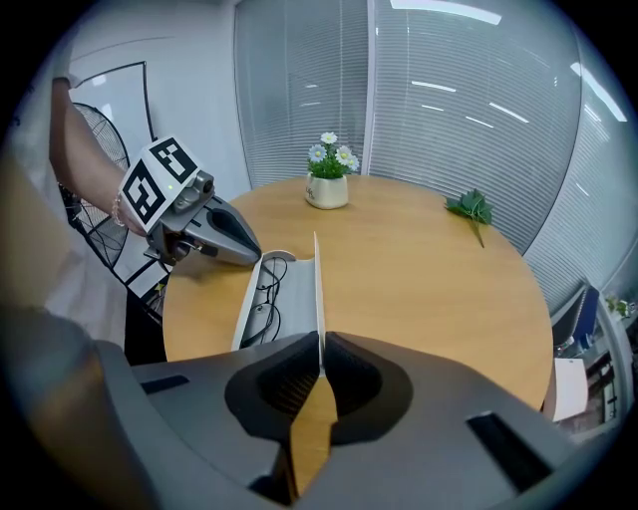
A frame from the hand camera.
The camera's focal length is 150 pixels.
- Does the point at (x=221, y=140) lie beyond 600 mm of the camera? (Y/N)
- Y
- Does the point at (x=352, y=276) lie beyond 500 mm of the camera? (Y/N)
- N
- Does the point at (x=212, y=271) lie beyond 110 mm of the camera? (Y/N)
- Y
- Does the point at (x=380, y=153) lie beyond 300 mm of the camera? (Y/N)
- Y
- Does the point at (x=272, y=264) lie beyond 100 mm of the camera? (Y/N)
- Y
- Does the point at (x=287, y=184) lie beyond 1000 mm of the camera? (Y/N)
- N
